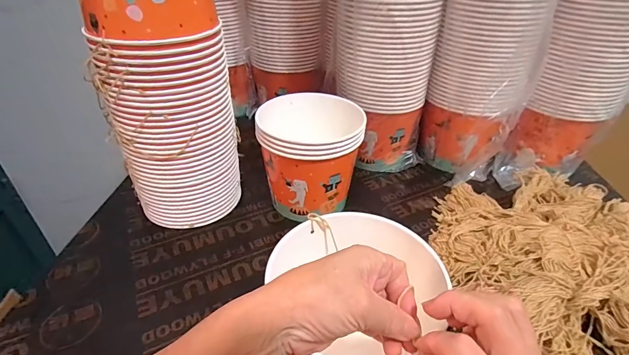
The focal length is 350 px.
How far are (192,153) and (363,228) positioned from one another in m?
0.265

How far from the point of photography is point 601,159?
56.17 inches

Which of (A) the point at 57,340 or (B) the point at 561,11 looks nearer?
(A) the point at 57,340

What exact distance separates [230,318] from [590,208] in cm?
57.7

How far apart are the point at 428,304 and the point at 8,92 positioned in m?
1.416

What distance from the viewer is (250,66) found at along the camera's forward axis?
30.53 inches

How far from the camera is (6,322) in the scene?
0.409 metres

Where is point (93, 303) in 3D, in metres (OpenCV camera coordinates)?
(-0.276, 0.157, 0.432)

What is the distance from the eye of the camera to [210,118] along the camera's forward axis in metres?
0.491

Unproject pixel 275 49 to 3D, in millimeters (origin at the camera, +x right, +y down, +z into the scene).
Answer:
(-84, -275, 746)

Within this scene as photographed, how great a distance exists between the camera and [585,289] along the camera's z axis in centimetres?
41.2

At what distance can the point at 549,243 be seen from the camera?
0.452 m

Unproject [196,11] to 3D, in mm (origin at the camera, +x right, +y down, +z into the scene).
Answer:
(-138, -195, 407)

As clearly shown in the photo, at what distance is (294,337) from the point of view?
0.232m

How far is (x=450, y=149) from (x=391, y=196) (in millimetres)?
139

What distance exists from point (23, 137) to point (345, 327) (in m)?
1.421

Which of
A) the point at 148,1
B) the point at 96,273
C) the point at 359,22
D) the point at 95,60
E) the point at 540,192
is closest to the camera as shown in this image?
the point at 148,1

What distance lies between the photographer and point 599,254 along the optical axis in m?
0.449

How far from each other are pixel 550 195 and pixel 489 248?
203 millimetres

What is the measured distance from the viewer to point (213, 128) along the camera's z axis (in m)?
0.502

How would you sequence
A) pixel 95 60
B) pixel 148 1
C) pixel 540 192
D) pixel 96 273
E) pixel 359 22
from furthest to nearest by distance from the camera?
pixel 540 192 > pixel 359 22 > pixel 96 273 > pixel 95 60 > pixel 148 1

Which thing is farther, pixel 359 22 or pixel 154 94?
pixel 359 22

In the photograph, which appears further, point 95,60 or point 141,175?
point 141,175
